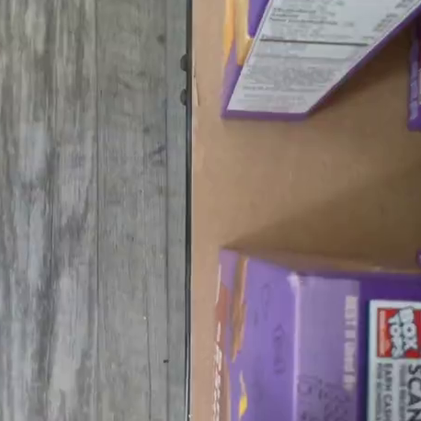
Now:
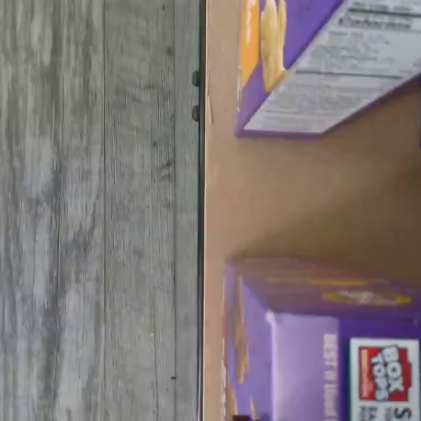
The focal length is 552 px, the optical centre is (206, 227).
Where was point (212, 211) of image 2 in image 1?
[199, 193]
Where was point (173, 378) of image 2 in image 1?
[165, 361]
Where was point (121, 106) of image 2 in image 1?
[113, 92]
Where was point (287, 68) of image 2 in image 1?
[252, 36]
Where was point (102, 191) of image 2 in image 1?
[95, 177]
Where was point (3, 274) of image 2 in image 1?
out of view
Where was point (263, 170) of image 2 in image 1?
[249, 151]
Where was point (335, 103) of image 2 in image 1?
[309, 77]
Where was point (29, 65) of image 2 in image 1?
[23, 53]
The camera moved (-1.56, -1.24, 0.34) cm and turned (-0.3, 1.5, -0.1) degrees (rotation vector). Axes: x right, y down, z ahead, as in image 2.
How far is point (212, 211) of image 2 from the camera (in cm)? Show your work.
Same point in image 1: (199, 193)
Lens distortion: small
Without the rotation = (199, 193) rotated by (0.3, -1.5, 0.1) degrees = (185, 190)
Parallax in x = 185 - 212 = -27 px
Pixels from centre = 185 - 206 = -21 px
Depth = (focal length * move right - pixels from centre * move ahead) / parallax = (552 * (-1.56) - (-21) * 0.34) / (-27) = (-861.12 - (-7.14)) / (-27) = -853.98 / (-27) = 31.6 cm
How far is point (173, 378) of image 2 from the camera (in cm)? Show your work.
Same point in image 1: (165, 361)
Lens distortion: small
Without the rotation = (165, 361) rotated by (0.3, -1.5, 0.1) degrees = (150, 358)
Parallax in x = 150 - 173 = -23 px
Pixels from centre = 150 - 206 = -56 px
Depth = (focal length * move right - pixels from centre * move ahead) / parallax = (552 * (-1.56) - (-56) * 0.34) / (-23) = (-861.12 - (-19.04)) / (-23) = -842.08 / (-23) = 36.6 cm
